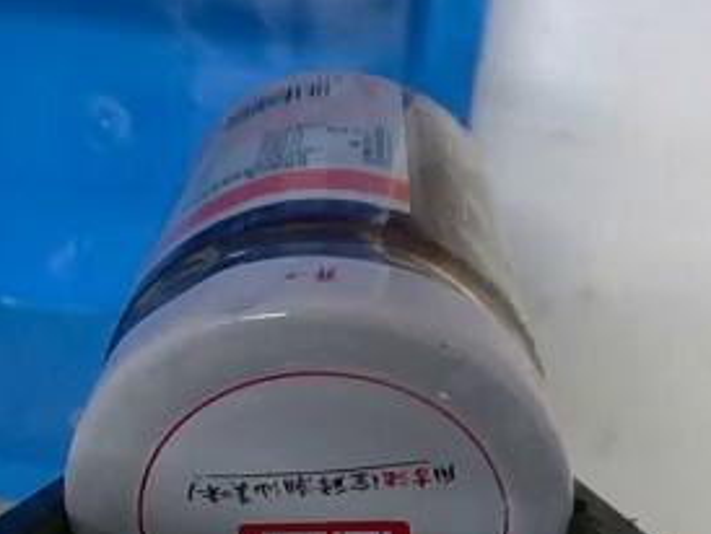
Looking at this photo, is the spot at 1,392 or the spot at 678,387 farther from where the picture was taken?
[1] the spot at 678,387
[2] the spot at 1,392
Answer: 1
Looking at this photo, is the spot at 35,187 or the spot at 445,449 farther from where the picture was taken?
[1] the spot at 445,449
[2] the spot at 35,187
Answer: 2
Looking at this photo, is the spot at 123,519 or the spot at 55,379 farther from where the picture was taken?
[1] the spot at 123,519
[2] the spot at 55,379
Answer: 2
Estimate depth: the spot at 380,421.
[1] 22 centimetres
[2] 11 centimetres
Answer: 2
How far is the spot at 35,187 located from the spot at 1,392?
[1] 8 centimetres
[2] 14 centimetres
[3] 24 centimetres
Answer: 1
